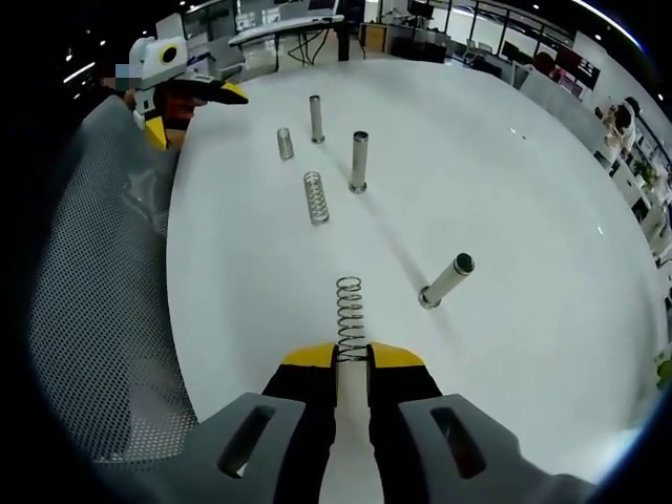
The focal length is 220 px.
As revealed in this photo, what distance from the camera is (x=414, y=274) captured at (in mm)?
159

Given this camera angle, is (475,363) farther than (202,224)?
No

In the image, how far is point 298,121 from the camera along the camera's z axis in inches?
10.77

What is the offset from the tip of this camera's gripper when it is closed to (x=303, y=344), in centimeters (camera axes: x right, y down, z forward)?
(-3.1, 0.0, 0.9)

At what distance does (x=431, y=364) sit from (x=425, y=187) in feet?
0.53

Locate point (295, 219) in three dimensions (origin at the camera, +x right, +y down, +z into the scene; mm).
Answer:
(-41, -25, 185)

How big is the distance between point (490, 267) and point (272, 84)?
0.53m

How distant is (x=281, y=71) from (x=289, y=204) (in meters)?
0.51

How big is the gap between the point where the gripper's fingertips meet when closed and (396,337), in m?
0.03

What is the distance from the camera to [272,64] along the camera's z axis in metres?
1.56

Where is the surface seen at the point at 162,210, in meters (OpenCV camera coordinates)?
(-0.236, -0.051, 0.214)

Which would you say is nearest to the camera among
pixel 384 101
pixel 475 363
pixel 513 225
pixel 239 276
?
pixel 475 363

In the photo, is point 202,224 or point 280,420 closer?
point 280,420

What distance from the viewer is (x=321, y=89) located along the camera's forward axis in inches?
13.46

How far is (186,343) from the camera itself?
130mm

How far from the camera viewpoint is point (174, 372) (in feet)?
0.41

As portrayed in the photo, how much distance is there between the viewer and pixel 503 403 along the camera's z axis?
10.4 centimetres

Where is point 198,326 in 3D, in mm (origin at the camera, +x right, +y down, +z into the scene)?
(-112, 59, 138)

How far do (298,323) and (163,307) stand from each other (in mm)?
150

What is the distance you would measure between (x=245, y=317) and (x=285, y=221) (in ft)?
0.28

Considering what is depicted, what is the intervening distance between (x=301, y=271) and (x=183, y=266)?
11.4 cm

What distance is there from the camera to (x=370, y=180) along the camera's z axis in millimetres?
209

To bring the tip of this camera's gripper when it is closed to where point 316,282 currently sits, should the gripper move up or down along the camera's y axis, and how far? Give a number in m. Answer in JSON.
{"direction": "up", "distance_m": 0.038}

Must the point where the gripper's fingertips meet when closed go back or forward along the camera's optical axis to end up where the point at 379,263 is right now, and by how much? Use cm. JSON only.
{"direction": "forward", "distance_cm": 3.9}

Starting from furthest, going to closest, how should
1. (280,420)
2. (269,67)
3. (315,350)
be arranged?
(269,67), (315,350), (280,420)

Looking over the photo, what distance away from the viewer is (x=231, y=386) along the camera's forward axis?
0.385 ft
